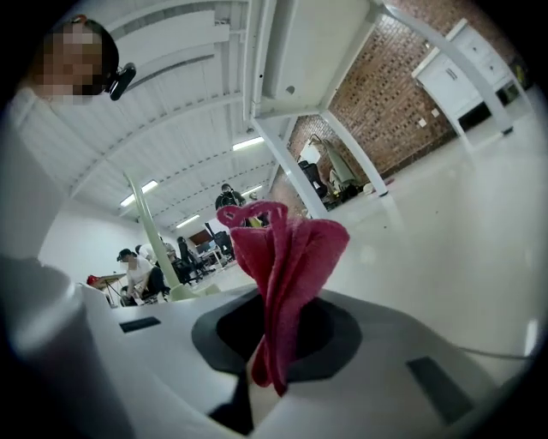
point (215,194) distance from viewpoint = 5.3 m
d(the cloth at (287,267), point (215,194)) = 6.0 m
distance camera to point (192,141) = 2.5 m
